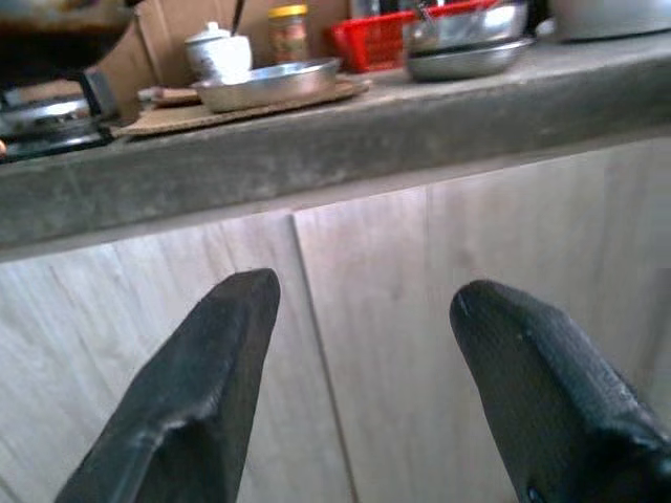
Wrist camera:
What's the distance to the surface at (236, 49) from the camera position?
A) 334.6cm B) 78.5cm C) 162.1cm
B) 78.5cm
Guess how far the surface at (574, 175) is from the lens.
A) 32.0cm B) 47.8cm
B) 47.8cm
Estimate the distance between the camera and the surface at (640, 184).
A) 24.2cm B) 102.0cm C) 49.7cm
C) 49.7cm
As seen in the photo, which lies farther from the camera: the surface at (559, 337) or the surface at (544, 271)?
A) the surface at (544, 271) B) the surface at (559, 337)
A) the surface at (544, 271)
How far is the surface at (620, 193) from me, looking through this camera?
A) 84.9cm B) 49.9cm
B) 49.9cm
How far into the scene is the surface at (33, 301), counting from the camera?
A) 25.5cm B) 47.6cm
B) 47.6cm
